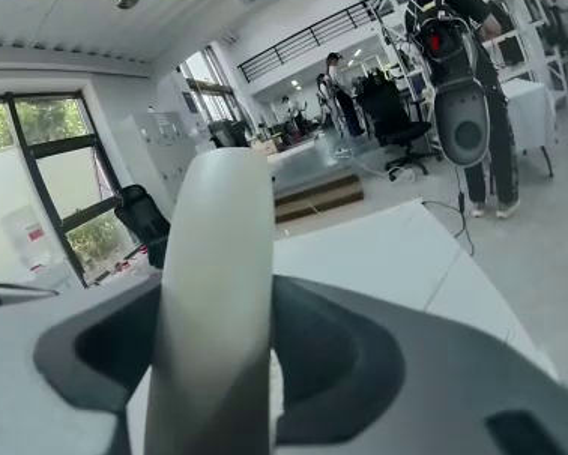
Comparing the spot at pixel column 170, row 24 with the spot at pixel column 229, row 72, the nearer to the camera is the spot at pixel column 170, row 24.
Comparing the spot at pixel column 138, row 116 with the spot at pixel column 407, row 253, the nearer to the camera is the spot at pixel column 407, row 253.
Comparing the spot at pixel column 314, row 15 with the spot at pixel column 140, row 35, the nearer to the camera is the spot at pixel column 140, row 35.
